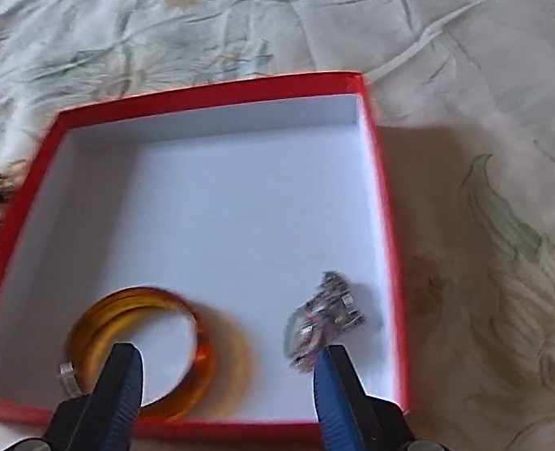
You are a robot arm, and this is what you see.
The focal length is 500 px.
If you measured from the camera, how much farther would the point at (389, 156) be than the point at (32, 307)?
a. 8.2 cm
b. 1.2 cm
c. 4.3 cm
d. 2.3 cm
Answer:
c
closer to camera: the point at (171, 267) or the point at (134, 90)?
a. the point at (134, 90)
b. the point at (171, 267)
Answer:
b
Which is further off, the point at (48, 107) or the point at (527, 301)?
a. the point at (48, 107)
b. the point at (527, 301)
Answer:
a
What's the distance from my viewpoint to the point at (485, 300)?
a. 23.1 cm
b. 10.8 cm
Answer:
a
